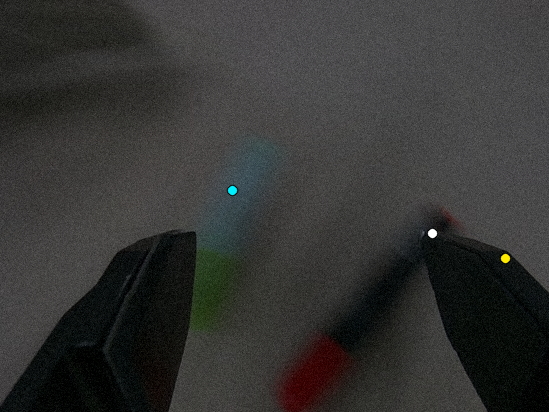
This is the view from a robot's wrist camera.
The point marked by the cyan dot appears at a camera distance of 7.3 inches.
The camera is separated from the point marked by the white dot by 3.8 inches.
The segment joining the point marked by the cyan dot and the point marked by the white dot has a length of 4.4 inches.
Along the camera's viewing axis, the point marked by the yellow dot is 2.9 inches out.
